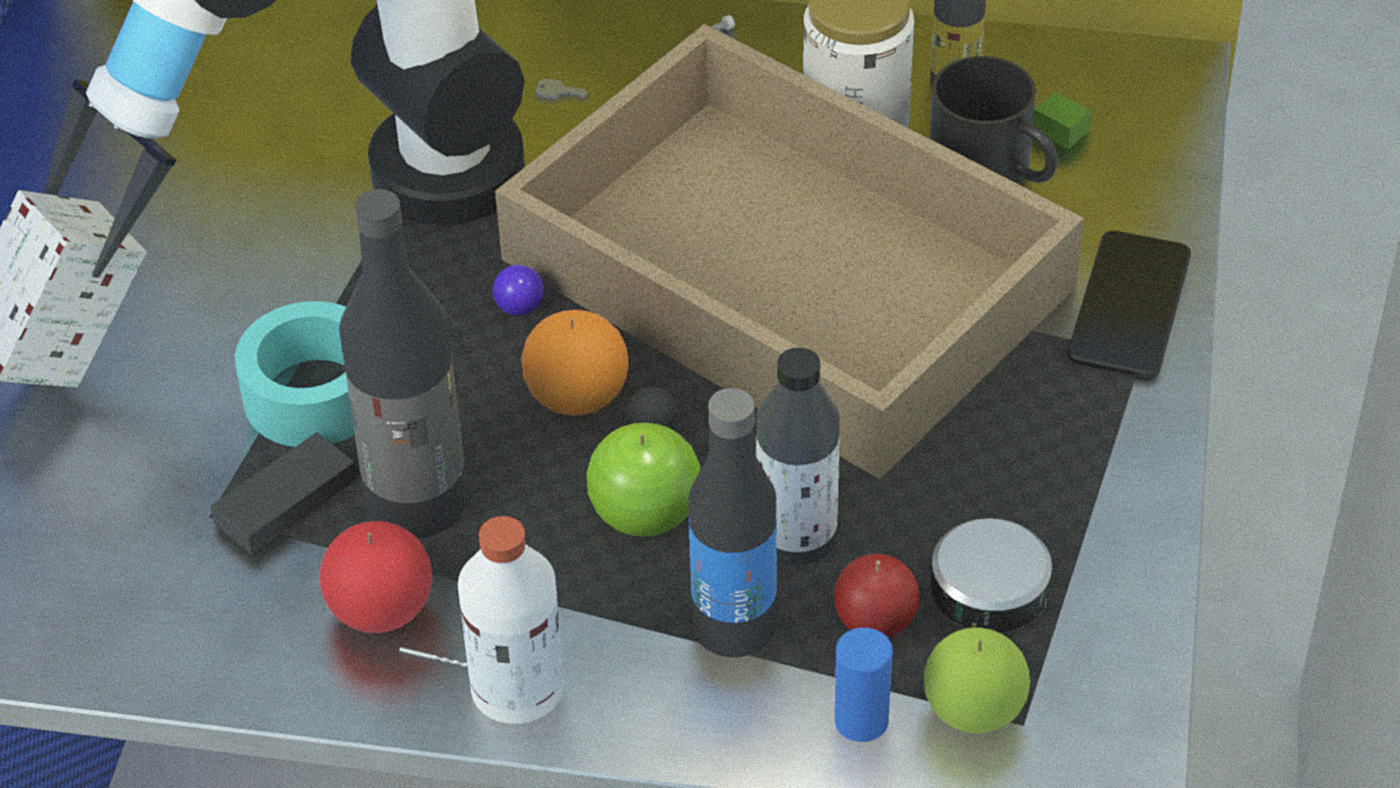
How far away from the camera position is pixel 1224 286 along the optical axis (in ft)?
11.669

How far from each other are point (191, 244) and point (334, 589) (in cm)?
43.9

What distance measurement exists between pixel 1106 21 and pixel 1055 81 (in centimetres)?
16.0

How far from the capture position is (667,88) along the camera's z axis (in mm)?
2378

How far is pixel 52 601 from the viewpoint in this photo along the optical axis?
2.088 metres

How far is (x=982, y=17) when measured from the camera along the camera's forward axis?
2402 mm

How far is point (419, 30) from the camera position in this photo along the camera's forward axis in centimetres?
222.9

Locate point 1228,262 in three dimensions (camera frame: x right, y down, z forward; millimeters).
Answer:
(657, -164, 3585)

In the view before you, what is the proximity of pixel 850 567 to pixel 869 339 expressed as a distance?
10.75 inches

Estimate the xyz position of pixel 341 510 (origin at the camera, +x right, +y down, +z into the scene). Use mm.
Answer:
(-267, 87, 2143)

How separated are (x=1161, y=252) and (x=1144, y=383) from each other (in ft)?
0.454

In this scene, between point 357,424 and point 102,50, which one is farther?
point 102,50

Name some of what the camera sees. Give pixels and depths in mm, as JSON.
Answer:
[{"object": "ball", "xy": [653, 408], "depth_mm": 2158}]

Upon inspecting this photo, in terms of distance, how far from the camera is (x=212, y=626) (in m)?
2.070

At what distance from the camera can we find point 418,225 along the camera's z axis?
2.352 m

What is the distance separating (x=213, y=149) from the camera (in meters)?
2.420

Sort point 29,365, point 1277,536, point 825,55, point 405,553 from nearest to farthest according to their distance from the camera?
1. point 405,553
2. point 29,365
3. point 825,55
4. point 1277,536

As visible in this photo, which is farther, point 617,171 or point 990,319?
point 617,171
